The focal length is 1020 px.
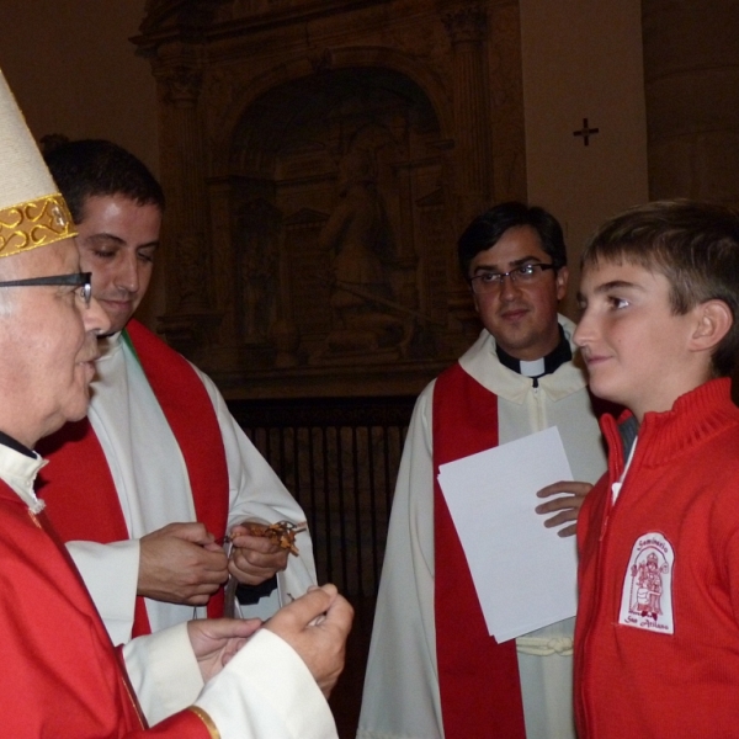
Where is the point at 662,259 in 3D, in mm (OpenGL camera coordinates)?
(581, 219, -2027)

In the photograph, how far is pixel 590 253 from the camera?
214cm

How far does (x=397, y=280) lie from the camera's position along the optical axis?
31.5ft

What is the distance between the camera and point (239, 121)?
9578mm

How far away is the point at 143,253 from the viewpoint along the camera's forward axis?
256 cm

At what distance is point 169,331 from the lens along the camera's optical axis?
31.7ft

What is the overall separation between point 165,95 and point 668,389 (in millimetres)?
8468

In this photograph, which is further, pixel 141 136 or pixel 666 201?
pixel 141 136

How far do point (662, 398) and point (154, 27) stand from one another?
8.61 meters

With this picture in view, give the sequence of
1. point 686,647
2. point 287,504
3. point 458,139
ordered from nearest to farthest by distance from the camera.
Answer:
point 686,647, point 287,504, point 458,139

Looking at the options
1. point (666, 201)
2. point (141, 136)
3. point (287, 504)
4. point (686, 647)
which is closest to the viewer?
point (686, 647)

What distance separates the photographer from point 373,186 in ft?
31.8

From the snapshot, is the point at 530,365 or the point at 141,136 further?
the point at 141,136

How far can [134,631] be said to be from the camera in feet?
8.01

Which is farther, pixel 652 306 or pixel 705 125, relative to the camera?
pixel 705 125

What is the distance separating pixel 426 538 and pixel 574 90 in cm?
525

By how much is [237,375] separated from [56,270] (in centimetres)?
829

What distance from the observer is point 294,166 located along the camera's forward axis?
1009cm

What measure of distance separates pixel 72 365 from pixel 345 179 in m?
8.46

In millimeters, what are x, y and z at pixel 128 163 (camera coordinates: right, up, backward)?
(-593, 508, -2516)

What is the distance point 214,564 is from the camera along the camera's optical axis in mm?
2307

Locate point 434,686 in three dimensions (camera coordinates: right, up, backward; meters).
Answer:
(0.20, -1.00, -3.22)

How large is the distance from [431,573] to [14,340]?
2.06m
